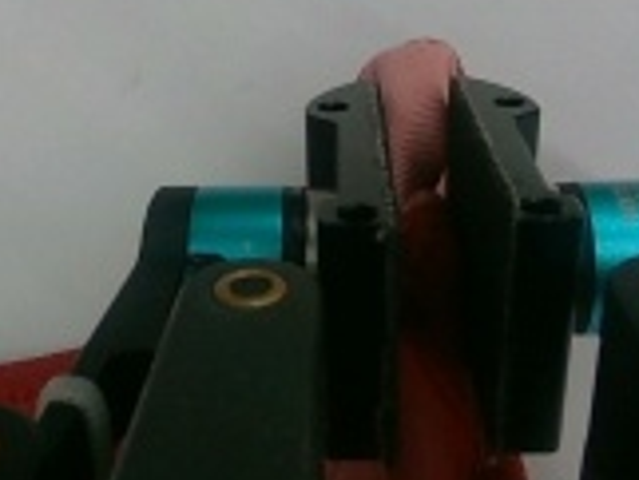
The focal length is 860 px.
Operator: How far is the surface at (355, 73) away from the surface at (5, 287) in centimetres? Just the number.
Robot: 5.9
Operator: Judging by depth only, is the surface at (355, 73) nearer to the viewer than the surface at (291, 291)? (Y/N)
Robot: N
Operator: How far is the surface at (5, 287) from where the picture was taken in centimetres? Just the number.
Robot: 12.2
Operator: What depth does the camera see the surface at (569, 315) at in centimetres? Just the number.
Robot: 8.3
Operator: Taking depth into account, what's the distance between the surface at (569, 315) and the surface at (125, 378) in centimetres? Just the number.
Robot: 4.2
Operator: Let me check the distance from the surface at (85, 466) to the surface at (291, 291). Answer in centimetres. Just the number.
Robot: 2.1
